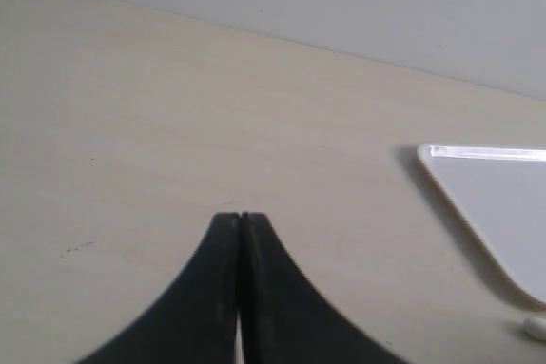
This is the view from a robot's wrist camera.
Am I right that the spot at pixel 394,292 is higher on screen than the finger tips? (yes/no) No.
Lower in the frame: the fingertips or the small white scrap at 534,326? The small white scrap at 534,326 is lower in the frame.
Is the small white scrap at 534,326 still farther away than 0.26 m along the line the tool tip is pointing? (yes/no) No
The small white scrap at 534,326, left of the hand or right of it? For the small white scrap at 534,326, it's right.
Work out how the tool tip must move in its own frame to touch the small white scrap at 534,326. Move the gripper 0.209 m to the right, 0.184 m down and 0.164 m forward.
